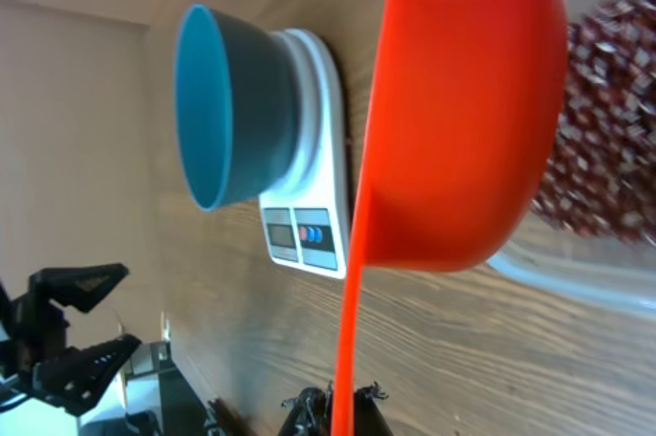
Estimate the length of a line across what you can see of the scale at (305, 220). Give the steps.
True size ≈ 21.2 cm
Edge pixels: (304, 31), (304, 270)
Size in pixels = 270 − 31 = 239 px
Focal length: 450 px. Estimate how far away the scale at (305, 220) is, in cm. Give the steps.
Distance = focal length × true size / size in pixels = 450 × 21.2 / 239 = 39.9 cm
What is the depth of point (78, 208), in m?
1.018
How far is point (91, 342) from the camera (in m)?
1.088
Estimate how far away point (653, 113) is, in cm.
15.8
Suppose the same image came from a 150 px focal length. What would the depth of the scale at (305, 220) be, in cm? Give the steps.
Distance = focal length × true size / size in pixels = 150 × 21.2 / 239 = 13.3 cm
